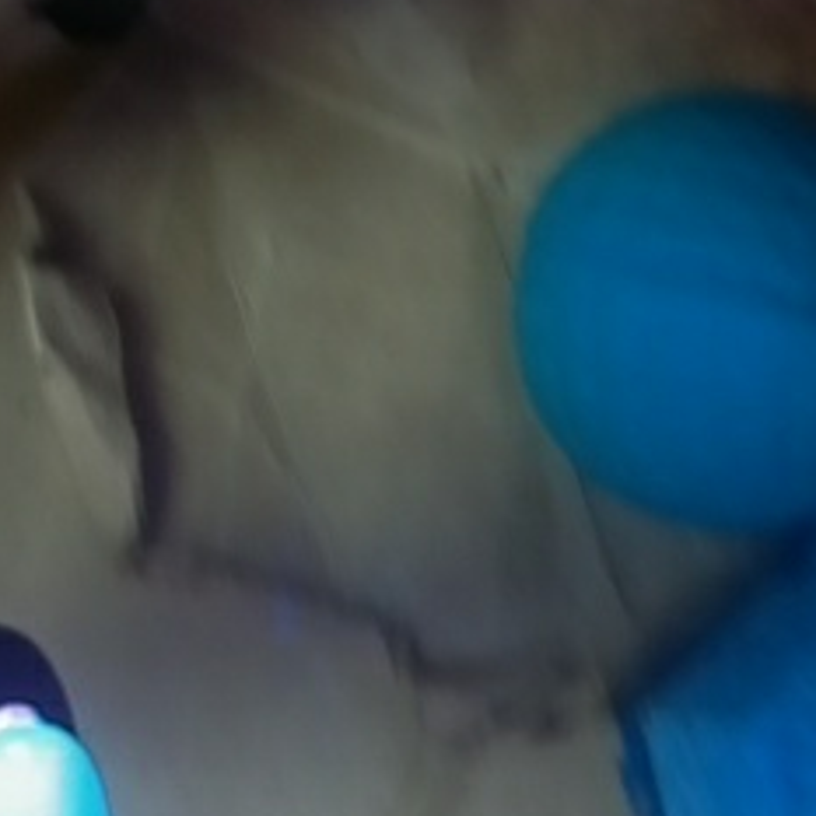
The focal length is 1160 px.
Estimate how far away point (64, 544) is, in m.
0.116
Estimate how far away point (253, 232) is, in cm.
12.1
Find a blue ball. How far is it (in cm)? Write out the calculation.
Location: (730, 288)
Opposite edges: (731, 92), (731, 530)
Size in the image = 530 - 92 = 438 px
Actual size: about 4.0 cm
Depth = focal length * actual size / size in the image = 1160 * 4.0 / 438 = 10.6 cm
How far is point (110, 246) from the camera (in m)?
0.119
